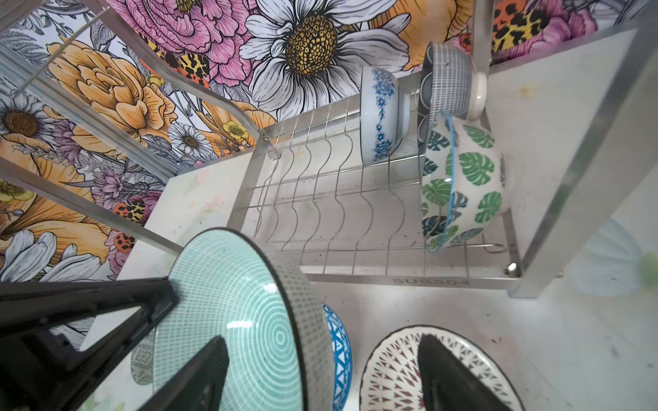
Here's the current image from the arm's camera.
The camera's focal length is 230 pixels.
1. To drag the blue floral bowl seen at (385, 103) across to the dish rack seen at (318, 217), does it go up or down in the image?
down
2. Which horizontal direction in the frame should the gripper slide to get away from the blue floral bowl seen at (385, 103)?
left
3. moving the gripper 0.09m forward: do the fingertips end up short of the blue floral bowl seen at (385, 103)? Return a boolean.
true
